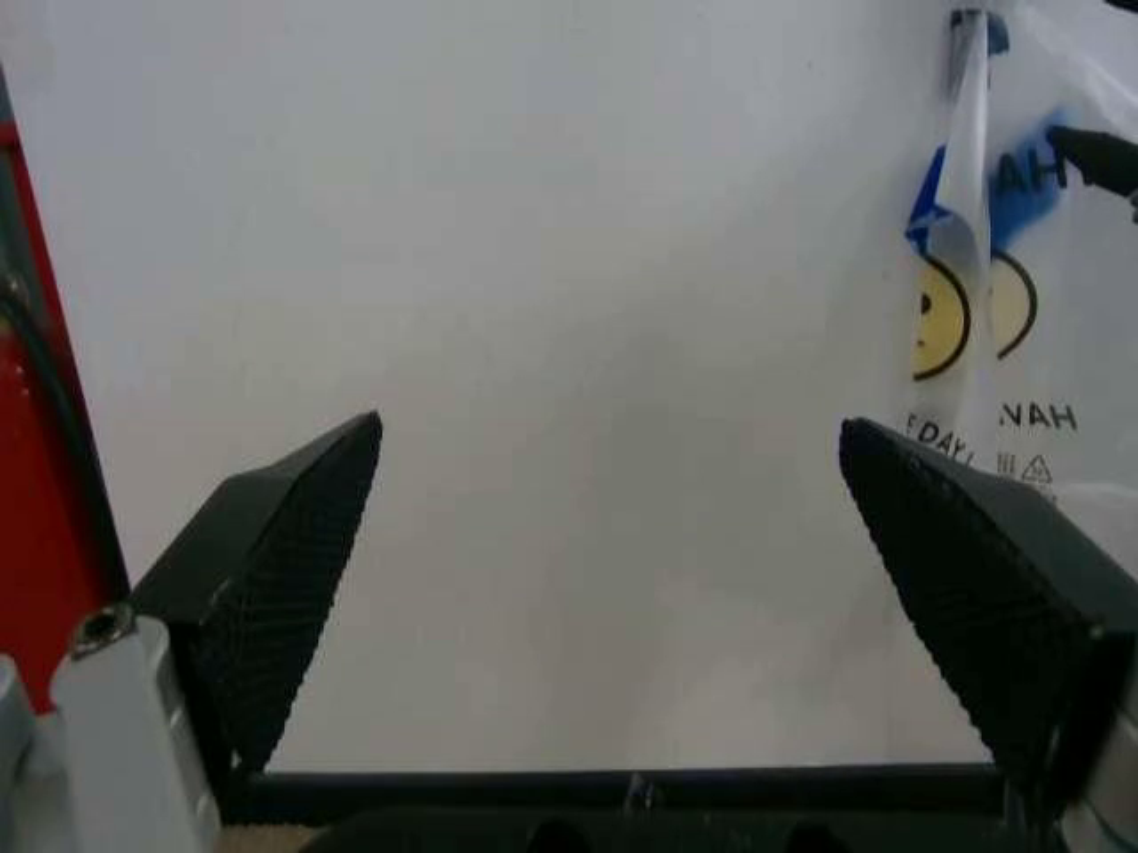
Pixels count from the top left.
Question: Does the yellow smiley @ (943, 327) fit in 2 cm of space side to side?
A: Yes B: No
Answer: B

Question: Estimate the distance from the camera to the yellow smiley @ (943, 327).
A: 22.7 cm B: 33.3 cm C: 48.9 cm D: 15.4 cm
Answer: C

